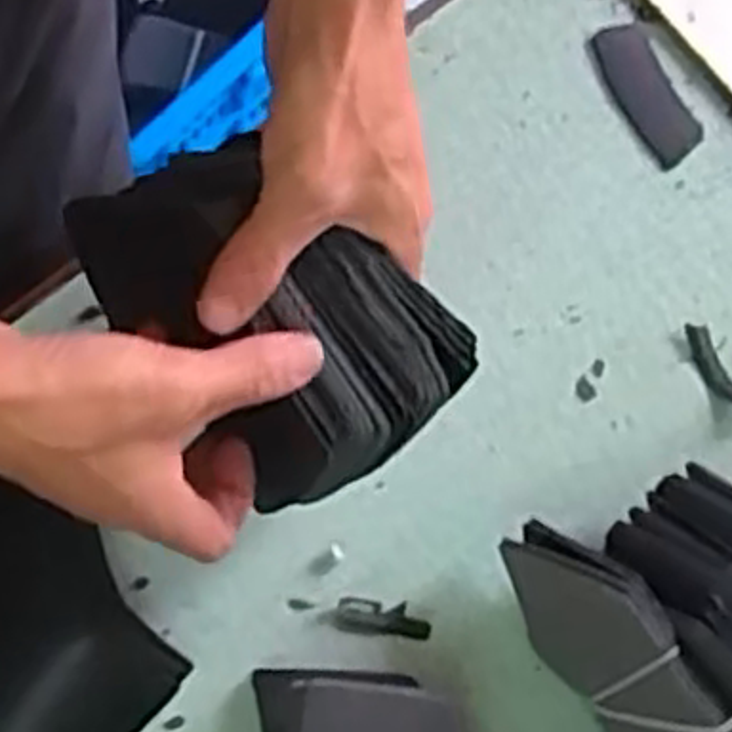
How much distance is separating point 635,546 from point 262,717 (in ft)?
0.558

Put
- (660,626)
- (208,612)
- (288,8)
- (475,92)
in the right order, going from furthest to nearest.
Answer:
(475,92), (208,612), (660,626), (288,8)

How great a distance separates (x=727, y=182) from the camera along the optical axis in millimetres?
602

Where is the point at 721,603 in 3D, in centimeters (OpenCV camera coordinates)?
(13.4, 9.1, 49.2)

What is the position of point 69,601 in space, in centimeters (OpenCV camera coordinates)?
(-12.5, 10.0, 51.0)

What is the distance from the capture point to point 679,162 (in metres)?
0.599

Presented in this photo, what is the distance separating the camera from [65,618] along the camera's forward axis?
0.508 m

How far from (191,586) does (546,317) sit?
20.0 cm

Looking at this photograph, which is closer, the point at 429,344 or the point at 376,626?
the point at 429,344

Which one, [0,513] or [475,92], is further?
[475,92]

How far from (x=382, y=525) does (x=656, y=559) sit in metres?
0.115

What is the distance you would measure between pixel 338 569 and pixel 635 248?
19.9 centimetres

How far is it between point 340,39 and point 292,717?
258mm

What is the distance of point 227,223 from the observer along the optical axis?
453 mm

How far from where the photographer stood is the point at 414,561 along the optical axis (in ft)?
1.813

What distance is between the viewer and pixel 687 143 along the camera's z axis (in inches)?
23.66

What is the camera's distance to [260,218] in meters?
0.440

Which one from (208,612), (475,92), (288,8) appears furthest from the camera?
(475,92)

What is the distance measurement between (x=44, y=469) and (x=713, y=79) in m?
0.366

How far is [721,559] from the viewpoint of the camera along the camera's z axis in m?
0.502

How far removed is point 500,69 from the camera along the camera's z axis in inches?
23.57

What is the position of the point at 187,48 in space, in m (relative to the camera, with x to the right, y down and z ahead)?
(-0.179, -0.314, 1.253)

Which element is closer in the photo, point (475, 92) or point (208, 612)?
point (208, 612)
